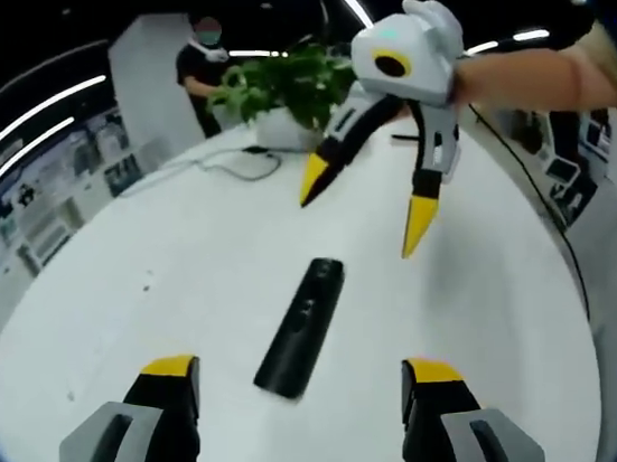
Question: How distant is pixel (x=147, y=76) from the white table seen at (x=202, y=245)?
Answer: 294.2 cm

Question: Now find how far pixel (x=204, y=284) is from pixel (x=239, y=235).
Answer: 9.8 cm

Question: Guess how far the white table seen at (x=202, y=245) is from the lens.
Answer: 33.5 cm

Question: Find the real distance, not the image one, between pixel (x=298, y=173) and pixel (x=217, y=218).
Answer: 19.8 cm

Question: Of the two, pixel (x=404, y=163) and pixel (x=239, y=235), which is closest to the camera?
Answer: pixel (x=239, y=235)

